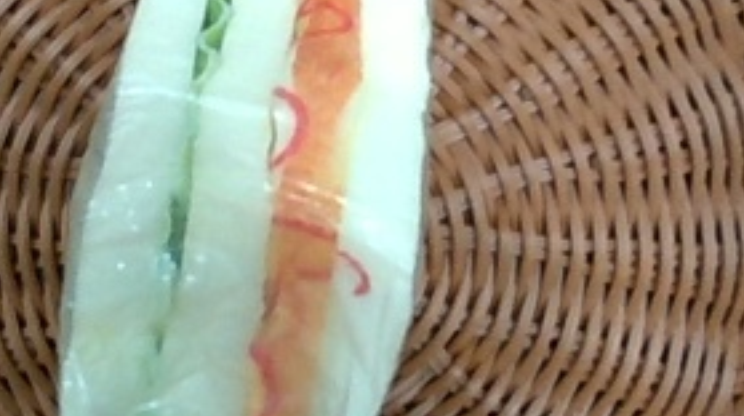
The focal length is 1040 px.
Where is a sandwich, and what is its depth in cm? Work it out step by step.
Position in the image: (249, 297)
Opposite edges: (62, 314), (402, 335)
Size in the image = sqrt((402 - 62)^2 + (335 - 314)^2) = 341 px
Physical size ≈ 4.7 cm
Distance from the camera = focal length * physical size / size in the image = 1040 * 4.7 / 341 = 14.3 cm
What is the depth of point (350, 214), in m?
0.147
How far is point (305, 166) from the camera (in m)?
0.148
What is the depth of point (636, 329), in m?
0.224
